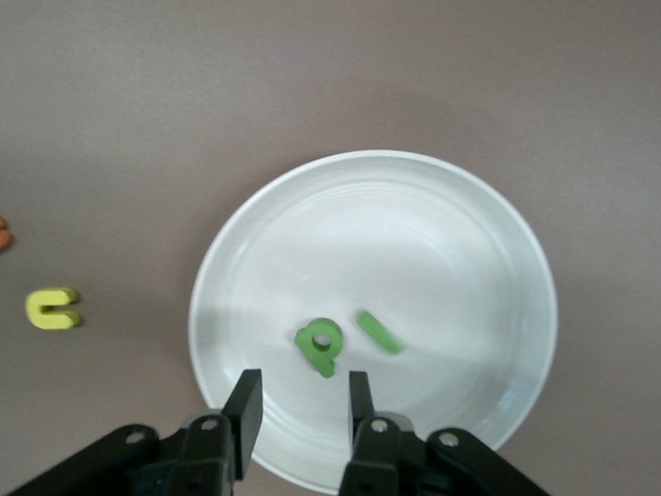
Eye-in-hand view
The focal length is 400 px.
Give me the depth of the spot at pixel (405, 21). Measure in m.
0.213
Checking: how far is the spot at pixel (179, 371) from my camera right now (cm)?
24.4
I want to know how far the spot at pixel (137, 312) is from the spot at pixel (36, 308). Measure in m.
0.055
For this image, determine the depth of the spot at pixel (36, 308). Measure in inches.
8.9
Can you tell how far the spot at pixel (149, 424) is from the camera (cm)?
24.9
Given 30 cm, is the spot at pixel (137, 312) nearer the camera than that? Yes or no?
Yes.
